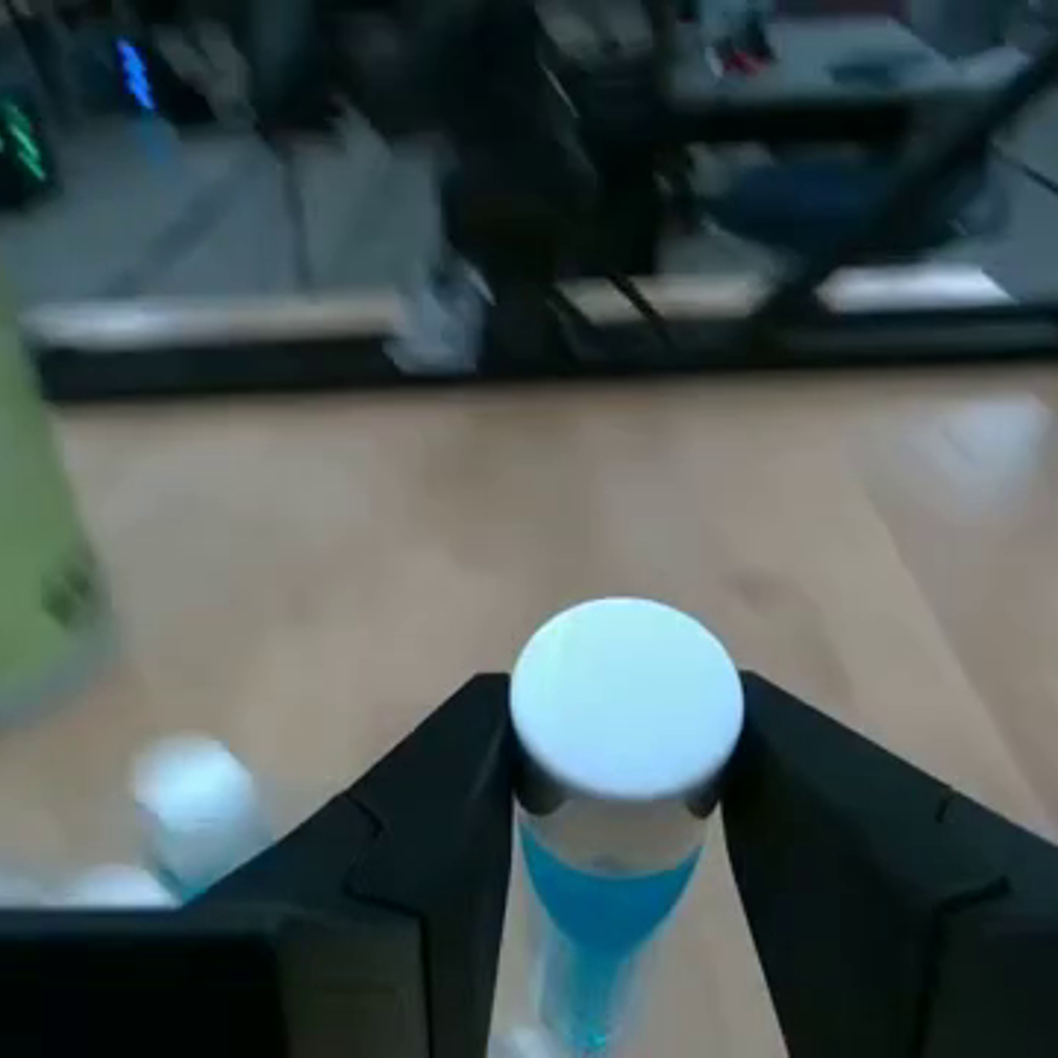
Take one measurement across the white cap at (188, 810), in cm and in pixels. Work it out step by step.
Physical span ≈ 2.5 cm
Edge pixels: (145, 824), (255, 791)
Span in pixels = √((255 − 145)² + (824 − 791)²) = 115 px
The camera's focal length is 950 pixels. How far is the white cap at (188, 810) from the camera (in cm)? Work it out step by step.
Distance = focal length × physical span / span in pixels = 950 × 2.5 / 115 = 20.7 cm
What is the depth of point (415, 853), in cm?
6.5
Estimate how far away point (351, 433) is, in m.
0.554
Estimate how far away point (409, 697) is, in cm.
36.9
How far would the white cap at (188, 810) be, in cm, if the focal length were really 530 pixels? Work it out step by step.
Distance = focal length × physical span / span in pixels = 530 × 2.5 / 115 = 11.5 cm
